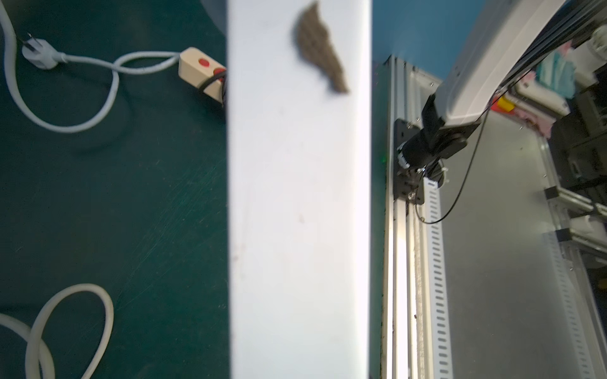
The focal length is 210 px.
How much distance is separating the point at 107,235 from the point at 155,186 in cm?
8.0

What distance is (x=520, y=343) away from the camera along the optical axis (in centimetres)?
42.2

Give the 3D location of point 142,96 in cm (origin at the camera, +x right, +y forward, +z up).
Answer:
(-24.8, 33.6, 16.0)

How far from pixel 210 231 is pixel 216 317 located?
0.354 feet

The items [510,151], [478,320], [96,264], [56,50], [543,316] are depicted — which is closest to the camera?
[96,264]

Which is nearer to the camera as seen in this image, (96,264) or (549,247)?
(96,264)

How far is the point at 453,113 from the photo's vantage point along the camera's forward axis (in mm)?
315

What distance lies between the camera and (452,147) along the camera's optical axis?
0.370m

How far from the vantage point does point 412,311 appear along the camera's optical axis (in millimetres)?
373

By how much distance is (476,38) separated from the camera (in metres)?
0.255

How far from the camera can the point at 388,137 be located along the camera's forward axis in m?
0.486

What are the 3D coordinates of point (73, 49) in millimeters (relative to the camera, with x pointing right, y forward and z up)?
(-344, 325, 222)

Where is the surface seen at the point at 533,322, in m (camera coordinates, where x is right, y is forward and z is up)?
(0.497, 0.448, -0.233)

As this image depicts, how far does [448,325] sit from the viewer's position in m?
0.386

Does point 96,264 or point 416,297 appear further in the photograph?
point 416,297

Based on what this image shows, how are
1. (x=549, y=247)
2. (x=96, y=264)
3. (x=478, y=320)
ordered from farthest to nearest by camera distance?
(x=549, y=247)
(x=478, y=320)
(x=96, y=264)

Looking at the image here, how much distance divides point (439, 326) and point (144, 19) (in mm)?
732

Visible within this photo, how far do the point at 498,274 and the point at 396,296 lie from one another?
274mm

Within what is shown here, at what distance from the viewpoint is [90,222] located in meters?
0.269

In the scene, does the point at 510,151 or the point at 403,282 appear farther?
the point at 510,151

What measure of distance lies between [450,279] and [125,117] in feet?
2.048

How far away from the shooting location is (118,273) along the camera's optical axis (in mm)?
263

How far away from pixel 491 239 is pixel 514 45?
0.400 metres
